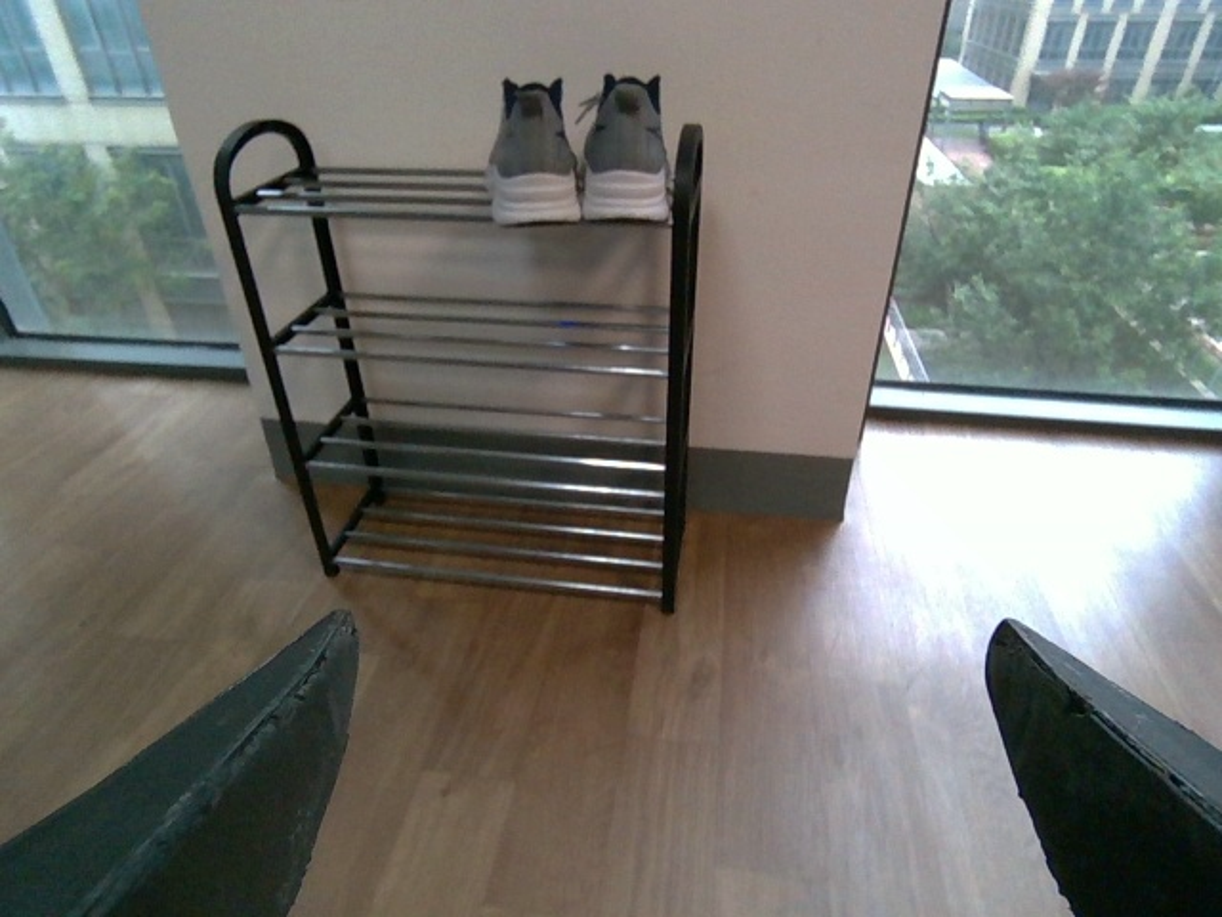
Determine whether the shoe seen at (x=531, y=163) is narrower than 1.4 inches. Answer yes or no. No.
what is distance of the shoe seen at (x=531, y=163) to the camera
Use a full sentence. The shoe seen at (x=531, y=163) appears at a camera distance of 68 centimetres.
